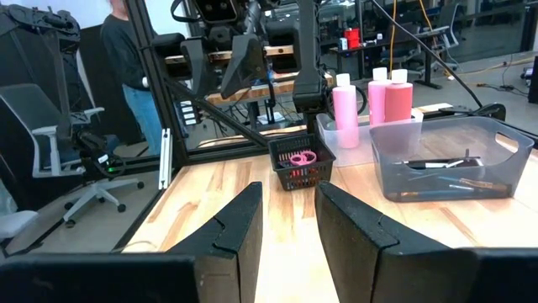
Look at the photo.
Operator: Fingertips: closer than 40 inches to the black basket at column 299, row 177?
Robot: yes
